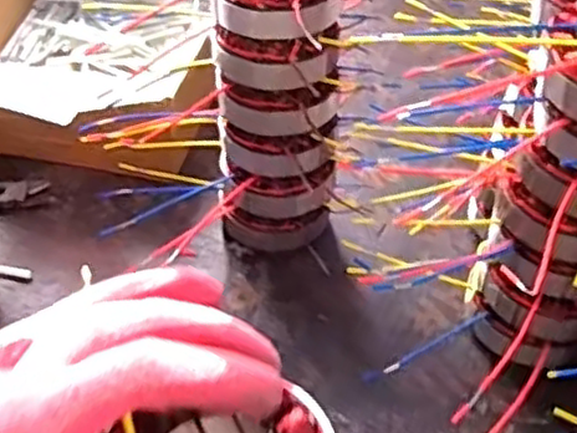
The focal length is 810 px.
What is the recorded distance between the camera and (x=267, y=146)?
56.6 centimetres

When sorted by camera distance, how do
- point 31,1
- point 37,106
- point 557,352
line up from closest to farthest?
1. point 557,352
2. point 37,106
3. point 31,1

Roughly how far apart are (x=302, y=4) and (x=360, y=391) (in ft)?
0.85

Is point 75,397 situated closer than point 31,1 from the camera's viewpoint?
Yes

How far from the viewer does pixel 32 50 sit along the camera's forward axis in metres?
0.79

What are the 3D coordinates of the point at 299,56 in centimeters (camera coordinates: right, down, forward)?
(0.7, -10.3, 51.3)

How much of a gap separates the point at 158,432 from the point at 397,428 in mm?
286

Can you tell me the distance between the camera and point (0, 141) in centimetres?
69.5

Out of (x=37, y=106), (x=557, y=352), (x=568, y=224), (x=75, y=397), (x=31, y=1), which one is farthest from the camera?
(x=31, y=1)

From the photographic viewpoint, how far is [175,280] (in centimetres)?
32.0

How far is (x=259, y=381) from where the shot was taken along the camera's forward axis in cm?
26.6

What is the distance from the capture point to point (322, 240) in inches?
25.44

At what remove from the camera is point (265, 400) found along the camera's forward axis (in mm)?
267

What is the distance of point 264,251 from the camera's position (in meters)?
0.65

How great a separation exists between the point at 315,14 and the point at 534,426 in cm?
29.9

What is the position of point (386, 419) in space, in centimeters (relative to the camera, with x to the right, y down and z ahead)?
(6.3, 12.9, 54.9)

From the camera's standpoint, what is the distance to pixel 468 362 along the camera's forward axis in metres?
0.59

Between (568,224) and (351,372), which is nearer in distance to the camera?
(568,224)

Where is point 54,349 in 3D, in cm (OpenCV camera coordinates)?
(-7.6, 4.2, 26.8)

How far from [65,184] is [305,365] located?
0.881ft

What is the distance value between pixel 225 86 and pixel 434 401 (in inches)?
9.93

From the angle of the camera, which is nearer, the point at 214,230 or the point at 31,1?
the point at 214,230

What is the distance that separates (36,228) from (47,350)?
16.63 inches
